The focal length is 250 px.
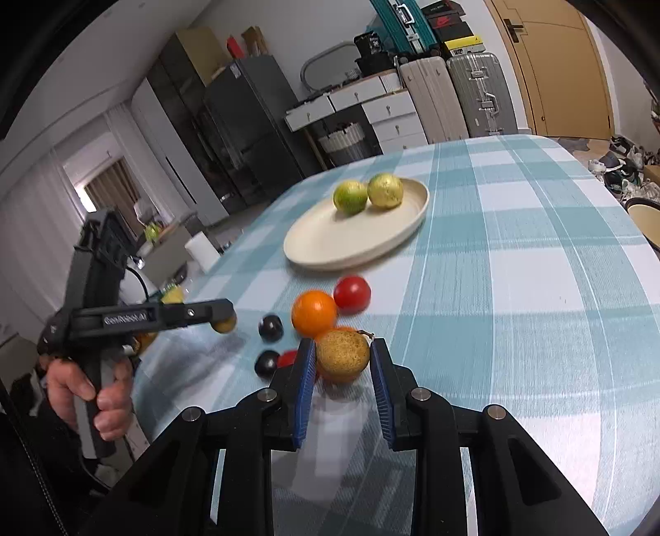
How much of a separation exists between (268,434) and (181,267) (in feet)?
3.662

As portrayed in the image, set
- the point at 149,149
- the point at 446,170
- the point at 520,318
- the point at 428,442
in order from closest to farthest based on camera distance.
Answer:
the point at 428,442, the point at 520,318, the point at 446,170, the point at 149,149

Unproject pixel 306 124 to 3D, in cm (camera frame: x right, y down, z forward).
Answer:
(-26.9, -121.1, 161.4)

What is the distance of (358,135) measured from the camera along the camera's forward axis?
1.638m

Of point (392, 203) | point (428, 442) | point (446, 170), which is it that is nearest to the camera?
point (428, 442)

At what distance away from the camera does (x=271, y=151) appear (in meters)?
1.879

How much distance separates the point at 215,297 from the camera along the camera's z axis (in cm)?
37.3

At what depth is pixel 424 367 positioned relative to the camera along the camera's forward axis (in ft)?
0.512

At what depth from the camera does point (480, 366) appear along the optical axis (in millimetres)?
137

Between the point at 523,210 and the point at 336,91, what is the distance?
1716 millimetres

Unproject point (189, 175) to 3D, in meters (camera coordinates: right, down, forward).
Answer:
(-1.879, -1.363, 2.496)

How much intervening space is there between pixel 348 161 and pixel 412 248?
1.754 meters

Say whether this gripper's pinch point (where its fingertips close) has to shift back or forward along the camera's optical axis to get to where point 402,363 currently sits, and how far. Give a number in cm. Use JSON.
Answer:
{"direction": "forward", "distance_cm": 3.6}

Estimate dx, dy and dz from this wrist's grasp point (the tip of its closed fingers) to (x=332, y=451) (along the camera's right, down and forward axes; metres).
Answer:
(-0.007, 0.068, 0.007)

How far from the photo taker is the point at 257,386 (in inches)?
7.97

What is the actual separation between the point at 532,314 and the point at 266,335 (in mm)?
223

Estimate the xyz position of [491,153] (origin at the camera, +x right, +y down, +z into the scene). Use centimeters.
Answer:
(26.8, -23.7, 35.2)

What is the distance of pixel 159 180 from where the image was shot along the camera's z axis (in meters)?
2.528

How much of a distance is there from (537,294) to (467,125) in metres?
1.651

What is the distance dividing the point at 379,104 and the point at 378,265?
1624 mm

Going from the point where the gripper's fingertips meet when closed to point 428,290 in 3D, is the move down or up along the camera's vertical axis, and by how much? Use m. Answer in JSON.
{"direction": "up", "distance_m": 0.032}

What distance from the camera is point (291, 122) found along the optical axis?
1.633 metres

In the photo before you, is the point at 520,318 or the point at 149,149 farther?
the point at 149,149

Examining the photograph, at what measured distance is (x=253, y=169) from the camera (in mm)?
2092

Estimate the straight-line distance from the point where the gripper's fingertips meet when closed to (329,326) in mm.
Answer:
71

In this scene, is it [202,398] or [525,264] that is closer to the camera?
[525,264]

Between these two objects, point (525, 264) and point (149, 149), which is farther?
point (149, 149)
